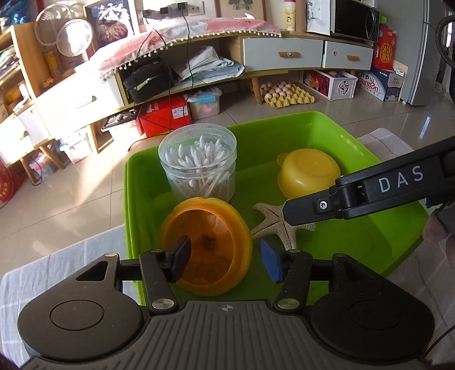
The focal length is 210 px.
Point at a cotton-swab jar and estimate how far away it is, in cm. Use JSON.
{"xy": [198, 154], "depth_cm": 17.7}
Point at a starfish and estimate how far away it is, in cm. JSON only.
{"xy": [273, 224], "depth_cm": 19.6}
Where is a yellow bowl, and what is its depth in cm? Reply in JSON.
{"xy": [308, 171], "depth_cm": 21.7}
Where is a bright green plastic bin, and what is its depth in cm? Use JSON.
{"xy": [381, 239], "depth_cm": 18.8}
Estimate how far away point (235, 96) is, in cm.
112.7
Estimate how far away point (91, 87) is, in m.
0.652
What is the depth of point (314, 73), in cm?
110.6
